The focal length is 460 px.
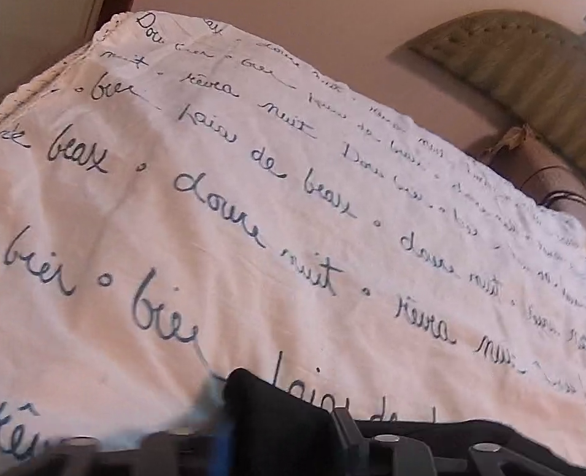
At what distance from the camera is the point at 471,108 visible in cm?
123.9

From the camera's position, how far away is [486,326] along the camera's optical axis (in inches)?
10.55

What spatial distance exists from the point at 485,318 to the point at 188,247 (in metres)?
0.193

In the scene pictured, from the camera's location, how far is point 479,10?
3.515ft

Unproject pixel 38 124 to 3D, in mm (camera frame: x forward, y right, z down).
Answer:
(202, -129, -62)

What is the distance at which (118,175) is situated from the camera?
200 millimetres

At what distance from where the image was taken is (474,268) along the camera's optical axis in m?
0.309

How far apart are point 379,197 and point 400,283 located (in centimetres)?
7.7

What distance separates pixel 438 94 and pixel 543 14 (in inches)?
16.48

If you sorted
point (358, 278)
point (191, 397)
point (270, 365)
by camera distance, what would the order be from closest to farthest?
point (191, 397)
point (270, 365)
point (358, 278)

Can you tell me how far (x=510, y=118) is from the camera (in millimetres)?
1234

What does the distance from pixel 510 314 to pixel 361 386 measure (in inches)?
6.55

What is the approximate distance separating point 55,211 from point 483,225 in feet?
1.095

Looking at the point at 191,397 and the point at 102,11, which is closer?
the point at 191,397

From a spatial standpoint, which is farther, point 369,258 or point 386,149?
point 386,149

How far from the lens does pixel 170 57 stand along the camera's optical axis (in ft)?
1.008

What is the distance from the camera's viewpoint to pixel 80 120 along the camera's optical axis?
0.217 metres

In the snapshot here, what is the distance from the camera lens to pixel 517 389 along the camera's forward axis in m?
0.239

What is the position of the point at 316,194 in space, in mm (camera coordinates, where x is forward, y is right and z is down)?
(269, 14, -26)

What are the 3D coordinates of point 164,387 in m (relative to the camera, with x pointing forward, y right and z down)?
(0.143, -0.044, 0.050)

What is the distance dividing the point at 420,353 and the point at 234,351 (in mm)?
102

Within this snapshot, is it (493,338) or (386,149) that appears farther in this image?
(386,149)

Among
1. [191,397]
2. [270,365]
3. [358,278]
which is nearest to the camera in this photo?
[191,397]
